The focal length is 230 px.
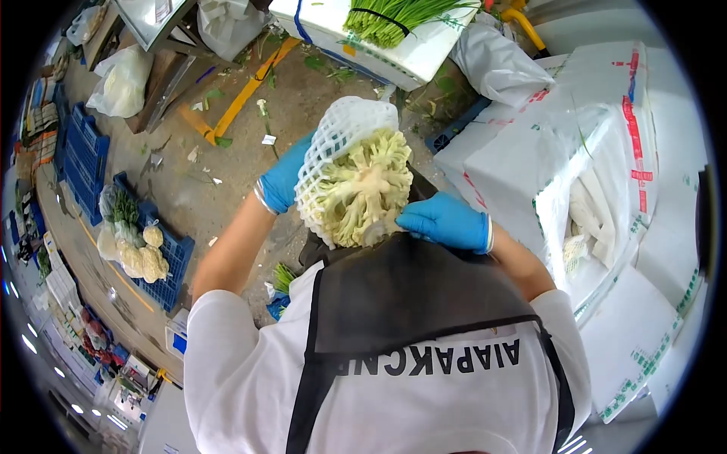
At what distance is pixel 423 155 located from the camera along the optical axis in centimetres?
132.1

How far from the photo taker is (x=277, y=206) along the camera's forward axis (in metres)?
0.30

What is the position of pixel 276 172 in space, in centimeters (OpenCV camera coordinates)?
(-10.8, -6.9, 28.6)

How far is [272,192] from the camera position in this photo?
284 mm

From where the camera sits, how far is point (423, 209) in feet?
0.97

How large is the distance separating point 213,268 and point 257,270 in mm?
1507

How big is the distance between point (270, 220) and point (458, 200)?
25.7cm

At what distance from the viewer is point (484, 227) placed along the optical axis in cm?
26.6

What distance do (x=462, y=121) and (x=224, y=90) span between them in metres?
1.46

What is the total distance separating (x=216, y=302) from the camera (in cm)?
23.5

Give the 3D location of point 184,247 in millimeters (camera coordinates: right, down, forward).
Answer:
(-1332, 171, 1416)

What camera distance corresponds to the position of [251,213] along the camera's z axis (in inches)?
11.28

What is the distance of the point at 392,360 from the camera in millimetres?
150

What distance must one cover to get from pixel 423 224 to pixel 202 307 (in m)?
0.30

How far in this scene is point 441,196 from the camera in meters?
0.30

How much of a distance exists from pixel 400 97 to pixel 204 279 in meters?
1.31

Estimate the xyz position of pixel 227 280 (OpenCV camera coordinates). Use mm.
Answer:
(-191, 82, 294)
